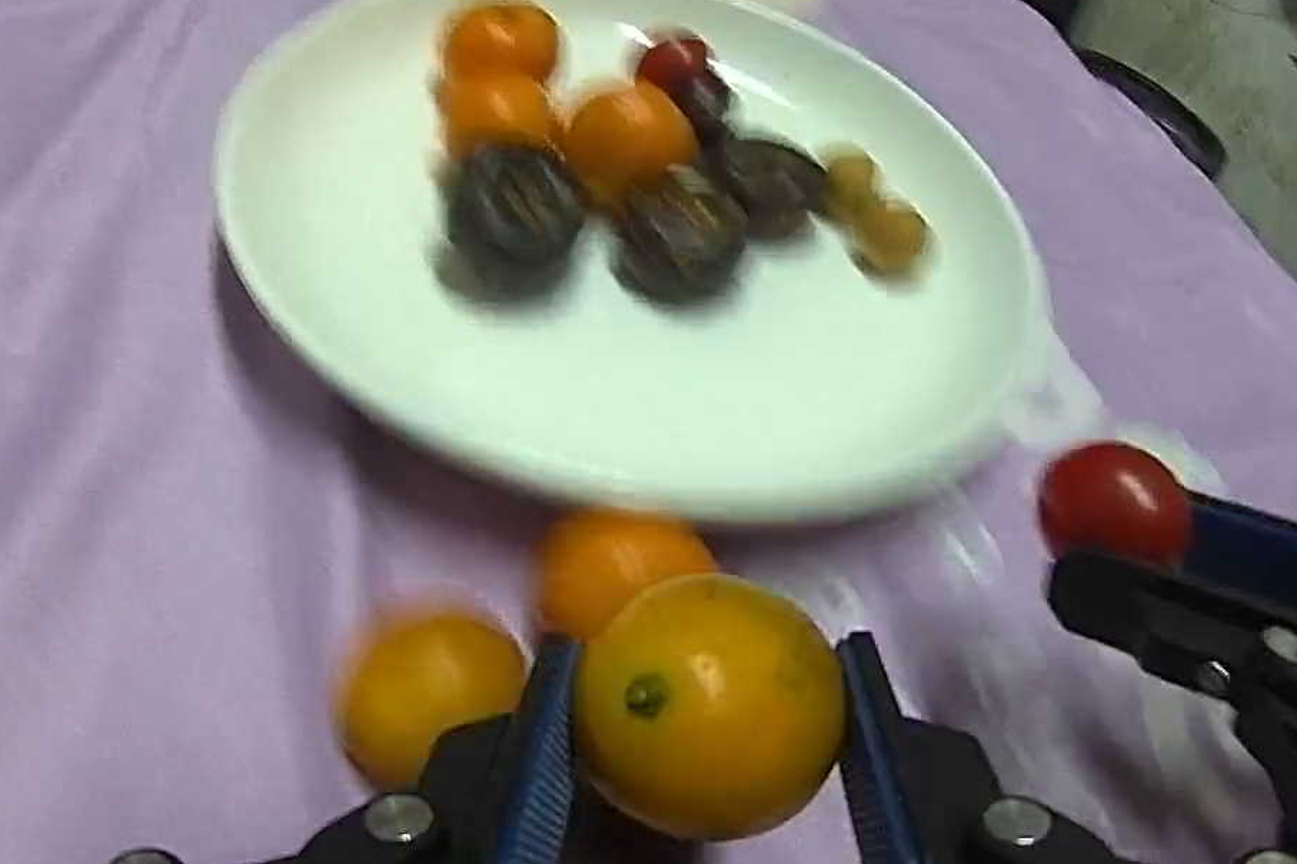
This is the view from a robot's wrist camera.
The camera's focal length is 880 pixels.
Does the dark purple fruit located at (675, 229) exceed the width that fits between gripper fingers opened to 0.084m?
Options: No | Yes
No
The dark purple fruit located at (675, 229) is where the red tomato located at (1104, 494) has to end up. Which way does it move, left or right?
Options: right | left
left
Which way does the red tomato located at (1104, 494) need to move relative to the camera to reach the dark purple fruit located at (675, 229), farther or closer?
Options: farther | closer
farther
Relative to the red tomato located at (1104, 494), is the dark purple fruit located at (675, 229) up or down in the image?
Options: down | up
up
